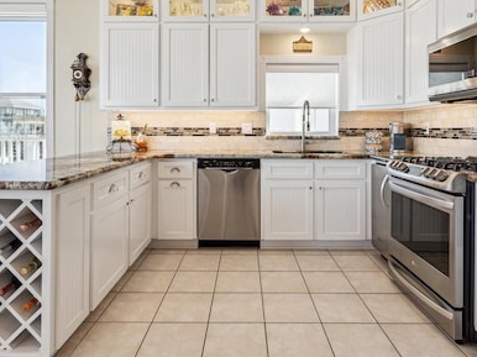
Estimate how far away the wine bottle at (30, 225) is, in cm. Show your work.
Opposite edges: (20, 230), (41, 220)
Physical span ≈ 11.1 cm
Apparent span = √((41 - 20)² + (230 - 220)²) = 23 px
Focal length ≈ 360 px
Distance from the camera = focal length · physical span / apparent span = 360 · 11.1 / 23 = 173.7 cm
